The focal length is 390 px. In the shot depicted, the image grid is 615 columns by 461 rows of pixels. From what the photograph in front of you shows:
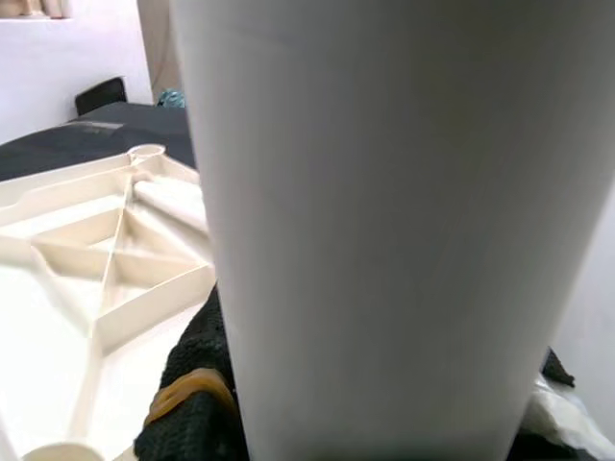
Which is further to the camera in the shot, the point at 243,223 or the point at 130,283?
the point at 130,283

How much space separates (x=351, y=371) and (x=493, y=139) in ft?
0.119

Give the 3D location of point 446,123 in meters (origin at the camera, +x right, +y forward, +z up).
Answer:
(0.015, 0.041, 0.011)

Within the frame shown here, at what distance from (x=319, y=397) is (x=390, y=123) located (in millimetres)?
42

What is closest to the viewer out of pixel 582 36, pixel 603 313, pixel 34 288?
pixel 582 36

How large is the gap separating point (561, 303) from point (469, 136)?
3.5 cm

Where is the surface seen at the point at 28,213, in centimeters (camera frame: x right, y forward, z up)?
(-33.1, 46.1, 1.4)

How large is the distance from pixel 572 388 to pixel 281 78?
0.070 m

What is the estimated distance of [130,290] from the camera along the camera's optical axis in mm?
351

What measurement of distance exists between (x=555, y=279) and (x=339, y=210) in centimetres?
3.3

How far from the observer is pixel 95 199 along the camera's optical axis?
0.515m

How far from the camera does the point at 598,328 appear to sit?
0.809 feet

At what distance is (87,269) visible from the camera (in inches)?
14.21

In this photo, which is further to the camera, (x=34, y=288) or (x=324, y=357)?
(x=34, y=288)

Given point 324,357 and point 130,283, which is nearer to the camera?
point 324,357

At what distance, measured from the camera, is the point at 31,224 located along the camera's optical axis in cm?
45.0

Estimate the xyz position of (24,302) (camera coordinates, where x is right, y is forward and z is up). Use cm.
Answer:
(-23.8, 32.7, -6.4)

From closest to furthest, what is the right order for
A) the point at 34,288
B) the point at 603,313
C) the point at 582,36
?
1. the point at 582,36
2. the point at 603,313
3. the point at 34,288

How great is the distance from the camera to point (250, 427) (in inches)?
2.56

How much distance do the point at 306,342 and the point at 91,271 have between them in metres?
0.363

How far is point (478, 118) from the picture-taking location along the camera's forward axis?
4.1 centimetres

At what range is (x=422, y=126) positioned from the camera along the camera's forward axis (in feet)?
0.136

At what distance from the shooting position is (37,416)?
9.57 inches
